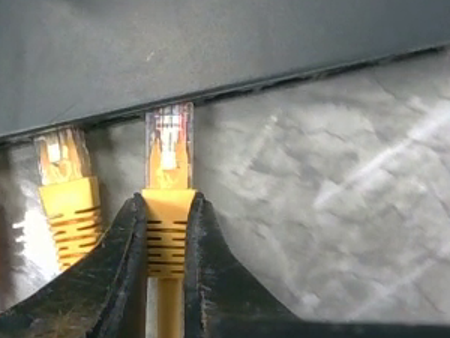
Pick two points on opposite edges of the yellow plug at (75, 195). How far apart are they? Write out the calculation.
Physical size ≈ 1.3 cm
Edges: (44, 204), (97, 189)
Apparent size = √((97 − 44)² + (204 − 189)²) = 55 px
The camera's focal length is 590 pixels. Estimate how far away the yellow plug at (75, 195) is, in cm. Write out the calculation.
Distance = focal length × physical size / apparent size = 590 × 1.3 / 55 = 13.9 cm
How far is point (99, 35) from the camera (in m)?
0.136
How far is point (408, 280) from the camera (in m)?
0.152
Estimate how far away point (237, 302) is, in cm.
8.4
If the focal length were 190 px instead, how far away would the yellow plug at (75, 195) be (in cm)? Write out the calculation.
Distance = focal length × physical size / apparent size = 190 × 1.3 / 55 = 4.5 cm
